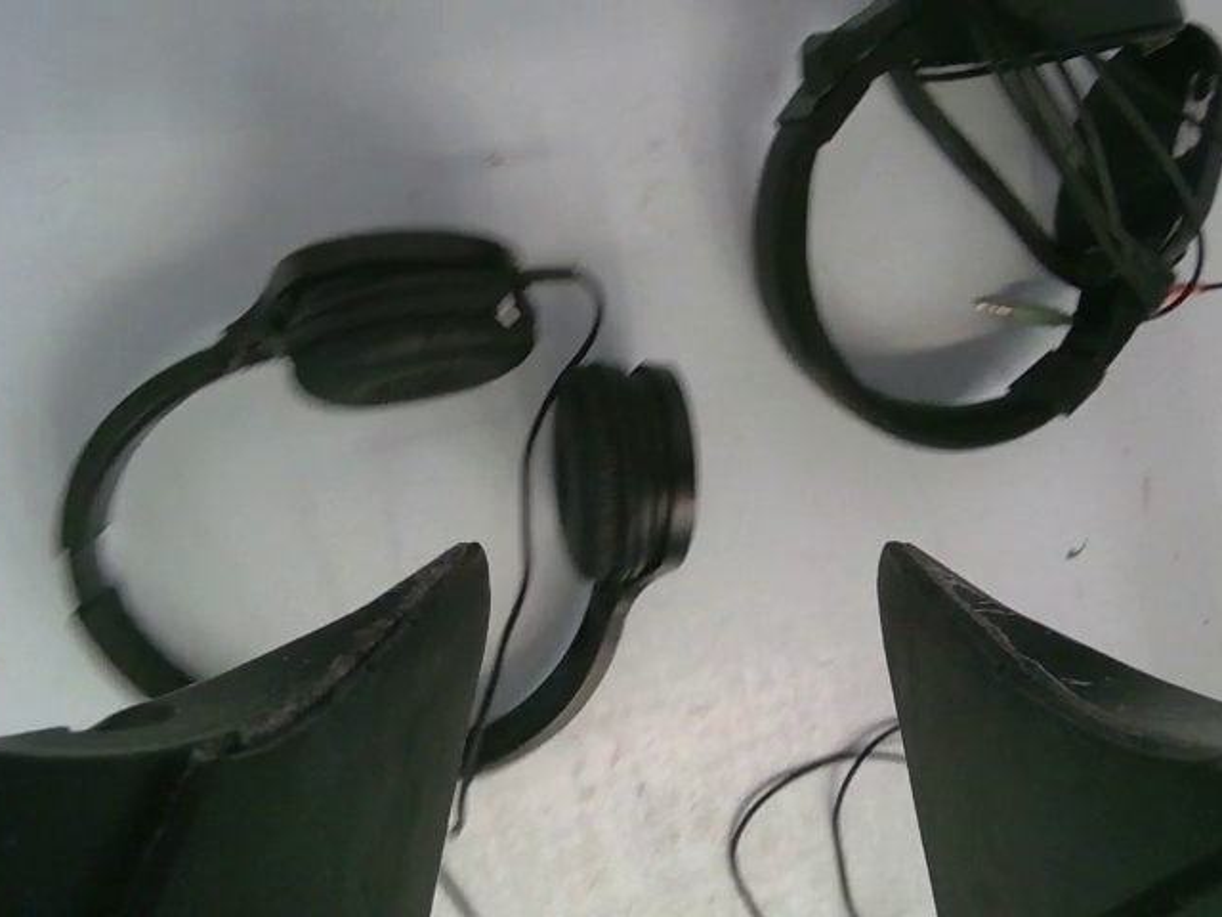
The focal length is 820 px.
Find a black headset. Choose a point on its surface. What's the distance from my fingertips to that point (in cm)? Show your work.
Where the fingertips would meet: pixel (685, 558), depth ~ 14.9 cm
Black headset: pixel (1173, 67), depth ~ 27.0 cm
Ahead = object depth - fingertip depth = 27.0 - 14.9 = 12.1 cm
Right of the fingertips ~ 16.0 cm
Down from the fingertips ~ -14.8 cm
Straight-line distance = sqrt(ahead**2 + right**2 + down**2) = sqrt(12.1**2 + 16.0**2 + (-14.8)**2) = 24.9 cm
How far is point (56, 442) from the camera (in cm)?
23.5
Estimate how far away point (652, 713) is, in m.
0.313
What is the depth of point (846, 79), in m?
0.251
